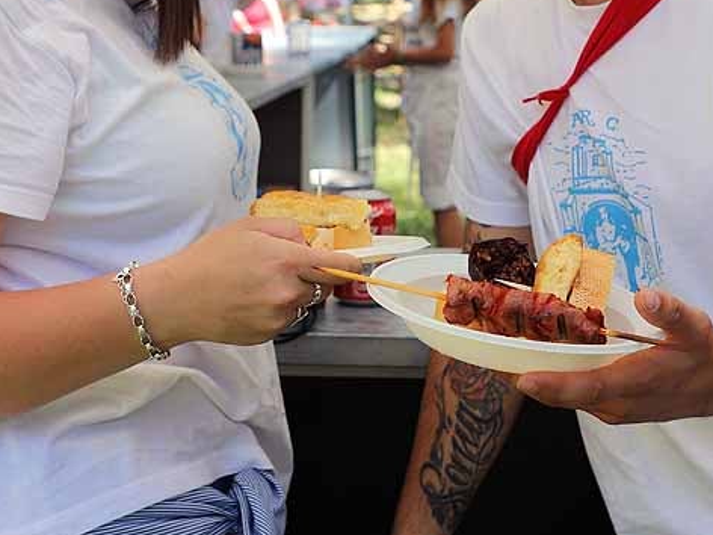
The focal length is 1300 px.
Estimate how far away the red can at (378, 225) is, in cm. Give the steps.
Edges: (366, 185), (365, 305)
Real size ≈ 20.6 cm
Apparent size = √((366 − 365)² + (305 − 185)²) = 120 px
Distance from the camera = focal length × real size ÷ apparent size = 1300 × 20.6 ÷ 120 = 223.2 cm
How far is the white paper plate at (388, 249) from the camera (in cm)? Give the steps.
Edges: (351, 256), (422, 237)
Real size ≈ 10.1 cm
Apparent size = √((422 − 351)² + (256 − 237)²) = 73 px
Distance from the camera = focal length × real size ÷ apparent size = 1300 × 10.1 ÷ 73 = 179.9 cm
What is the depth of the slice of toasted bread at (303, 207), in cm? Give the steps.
Edges: (252, 204), (369, 214)
Real size ≈ 16.1 cm
Apparent size = √((369 − 252)² + (214 − 204)²) = 117 px
Distance from the camera = focal length × real size ÷ apparent size = 1300 × 16.1 ÷ 117 = 178.9 cm
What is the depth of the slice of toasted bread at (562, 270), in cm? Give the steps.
Edges: (571, 234), (554, 296)
Real size ≈ 7.7 cm
Apparent size = √((571 − 554)² + (296 − 234)²) = 64 px
Distance from the camera = focal length × real size ÷ apparent size = 1300 × 7.7 ÷ 64 = 156.4 cm
